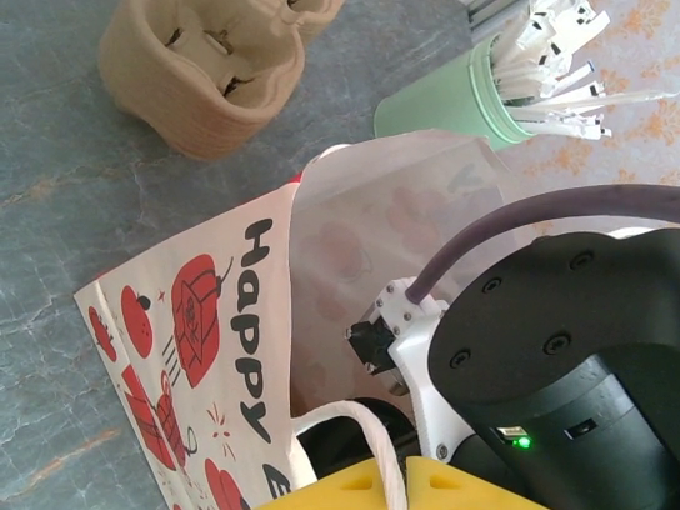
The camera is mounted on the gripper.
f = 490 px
Input: How should the jaws travel relative to themselves to get to the mint-green cup at (456,99)? Tell me briefly.
Output: The fingertips need to go 0.053 m to the right, 0.041 m up and 0.442 m forward.
